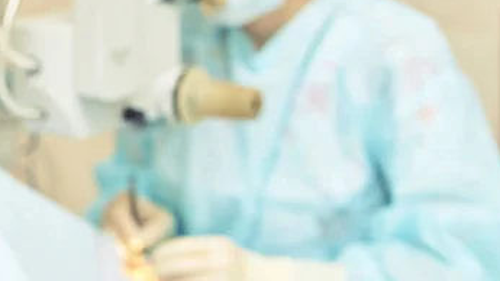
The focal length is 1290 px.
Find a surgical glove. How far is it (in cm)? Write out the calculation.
Pixel: (129, 226)
Endpoints: (103, 213), (174, 229)
Apparent size = sqrt((174 - 103)**2 + (229 - 213)**2) = 73 px
Actual size ~ 10.2 cm
Depth = focal length * actual size / apparent size = 1290 * 10.2 / 73 = 180.2 cm
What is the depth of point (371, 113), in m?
1.737
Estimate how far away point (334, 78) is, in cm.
175.5
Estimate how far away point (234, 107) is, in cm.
163.1
